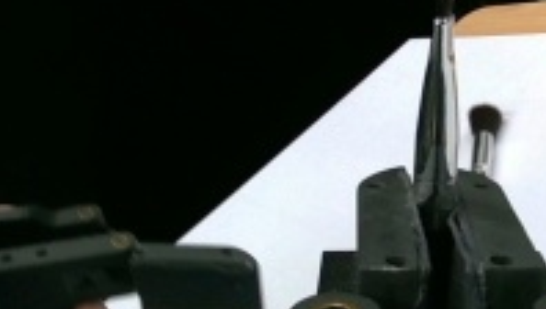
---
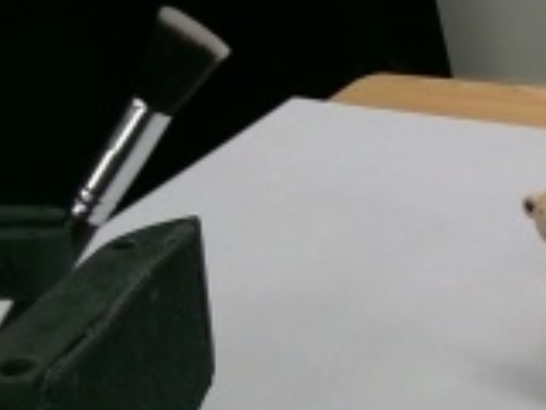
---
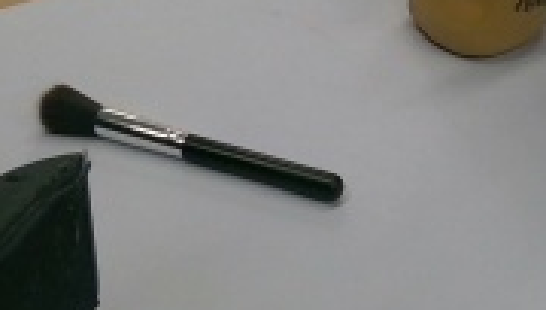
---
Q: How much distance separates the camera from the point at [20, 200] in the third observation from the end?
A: 121.6cm
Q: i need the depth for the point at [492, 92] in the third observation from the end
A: 45.2cm
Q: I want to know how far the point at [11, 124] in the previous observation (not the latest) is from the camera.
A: 137.2cm
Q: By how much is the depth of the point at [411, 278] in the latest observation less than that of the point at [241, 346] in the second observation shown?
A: 17.6cm
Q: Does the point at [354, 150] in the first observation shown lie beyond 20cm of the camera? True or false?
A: True
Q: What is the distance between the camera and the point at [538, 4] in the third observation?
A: 34.8cm
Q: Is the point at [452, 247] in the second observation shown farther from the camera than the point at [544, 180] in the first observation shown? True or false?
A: True
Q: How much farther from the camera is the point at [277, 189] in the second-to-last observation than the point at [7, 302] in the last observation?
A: 50.6cm
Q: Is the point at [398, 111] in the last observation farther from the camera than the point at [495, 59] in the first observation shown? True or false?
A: False
